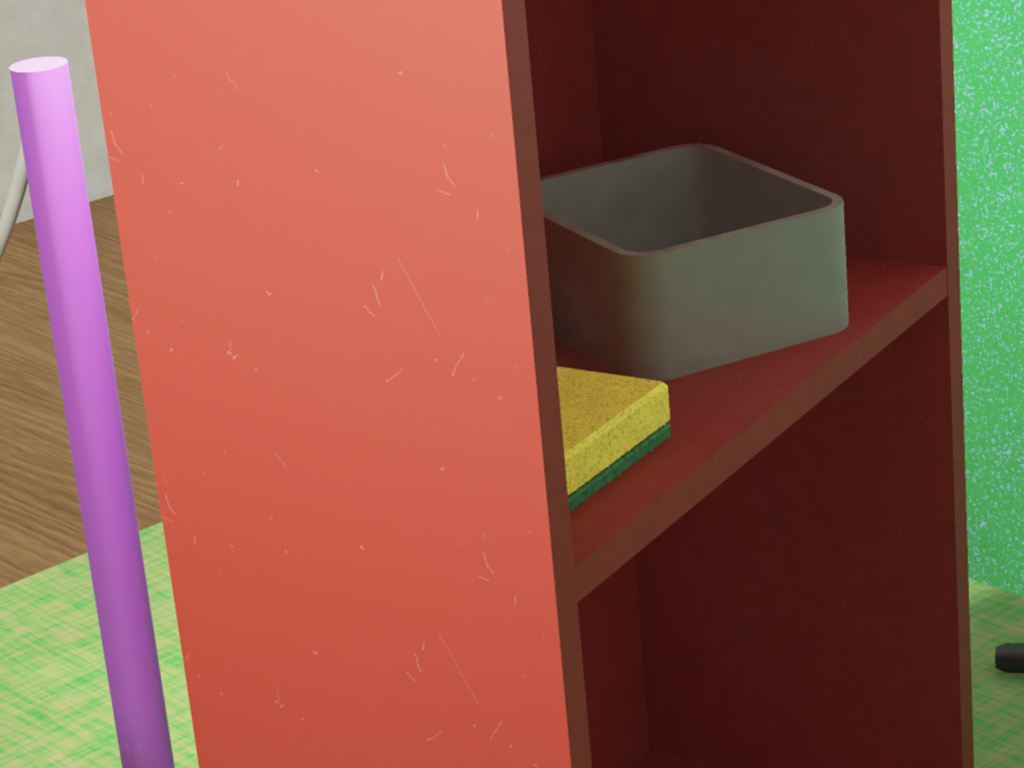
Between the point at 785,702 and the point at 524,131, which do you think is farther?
the point at 785,702

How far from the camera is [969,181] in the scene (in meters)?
1.818

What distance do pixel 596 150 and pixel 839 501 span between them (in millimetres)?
214

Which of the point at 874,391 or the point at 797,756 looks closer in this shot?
the point at 874,391

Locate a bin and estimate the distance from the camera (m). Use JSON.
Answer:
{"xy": [698, 280], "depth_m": 1.157}

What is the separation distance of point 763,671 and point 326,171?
534 mm

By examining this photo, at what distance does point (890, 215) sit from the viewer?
127.4 centimetres

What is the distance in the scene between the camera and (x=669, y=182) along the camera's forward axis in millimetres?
1290

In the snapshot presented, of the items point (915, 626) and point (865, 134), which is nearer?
point (865, 134)

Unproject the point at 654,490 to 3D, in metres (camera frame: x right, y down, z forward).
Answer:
(0.056, 0.042, 1.056)

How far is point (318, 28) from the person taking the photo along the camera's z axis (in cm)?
95.1

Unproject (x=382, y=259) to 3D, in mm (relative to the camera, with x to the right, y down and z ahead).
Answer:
(-47, -45, 973)

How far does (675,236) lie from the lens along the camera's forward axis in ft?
4.266

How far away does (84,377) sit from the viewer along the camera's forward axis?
129.0 centimetres

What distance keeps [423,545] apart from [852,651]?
426 mm

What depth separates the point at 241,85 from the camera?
0.979 meters

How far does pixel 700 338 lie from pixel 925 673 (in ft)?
0.931

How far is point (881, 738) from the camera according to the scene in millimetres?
1386
